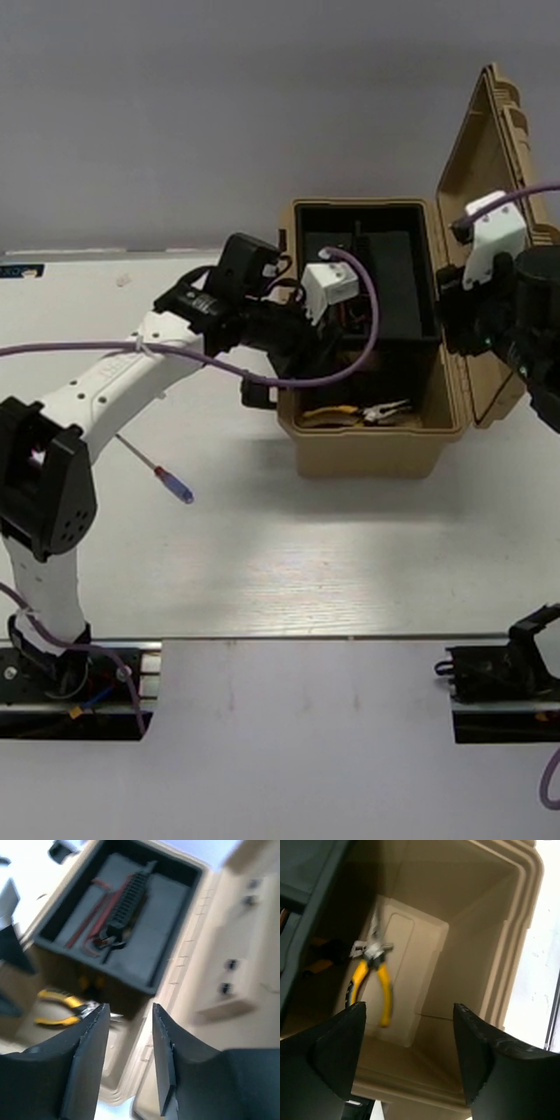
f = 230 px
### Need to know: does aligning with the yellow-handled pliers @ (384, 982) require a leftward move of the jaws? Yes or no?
yes

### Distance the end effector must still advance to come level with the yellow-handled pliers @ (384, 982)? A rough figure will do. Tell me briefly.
117 mm more.

